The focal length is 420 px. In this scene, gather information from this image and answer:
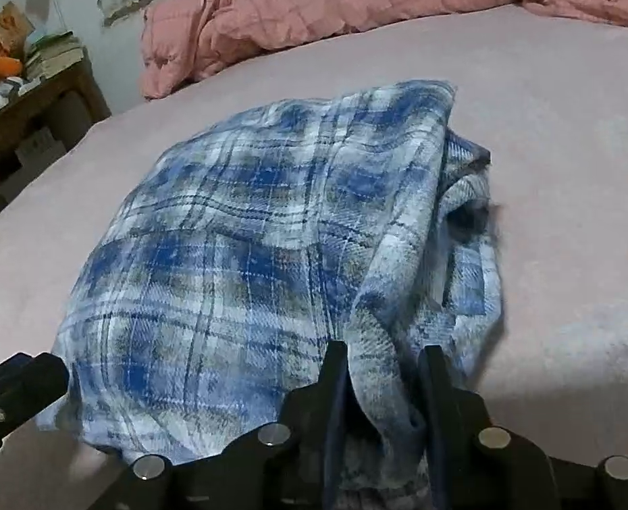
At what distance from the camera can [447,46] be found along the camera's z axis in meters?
0.535

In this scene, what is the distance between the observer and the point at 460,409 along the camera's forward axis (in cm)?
8.1

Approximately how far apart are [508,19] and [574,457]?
0.771m

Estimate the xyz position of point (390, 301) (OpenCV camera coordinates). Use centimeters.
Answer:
(2.1, 1.3, 11.2)

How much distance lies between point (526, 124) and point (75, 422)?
0.357 metres

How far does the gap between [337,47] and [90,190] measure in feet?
1.690

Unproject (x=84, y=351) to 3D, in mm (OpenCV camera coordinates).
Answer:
(-92, 37, 143)

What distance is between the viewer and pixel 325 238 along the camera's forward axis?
5.72 inches

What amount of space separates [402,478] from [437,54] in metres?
0.559

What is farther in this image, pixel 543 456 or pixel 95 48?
pixel 95 48

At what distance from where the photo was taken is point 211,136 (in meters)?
0.205

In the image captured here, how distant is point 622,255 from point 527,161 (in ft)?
0.366

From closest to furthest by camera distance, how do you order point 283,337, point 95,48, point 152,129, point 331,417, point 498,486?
point 498,486 → point 331,417 → point 283,337 → point 152,129 → point 95,48

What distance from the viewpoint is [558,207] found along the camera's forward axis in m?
0.207

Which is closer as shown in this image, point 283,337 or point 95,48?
point 283,337

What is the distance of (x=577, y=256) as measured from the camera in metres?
0.175

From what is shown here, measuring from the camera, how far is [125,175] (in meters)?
0.511

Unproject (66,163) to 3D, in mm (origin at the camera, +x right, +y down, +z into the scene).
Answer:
(-545, -189, 769)

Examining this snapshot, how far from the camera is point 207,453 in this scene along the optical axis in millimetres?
119

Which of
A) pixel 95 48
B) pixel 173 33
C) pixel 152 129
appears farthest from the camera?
pixel 95 48

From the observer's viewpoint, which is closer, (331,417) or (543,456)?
(543,456)

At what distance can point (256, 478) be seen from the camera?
6.5 cm

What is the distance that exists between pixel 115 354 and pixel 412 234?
110 millimetres
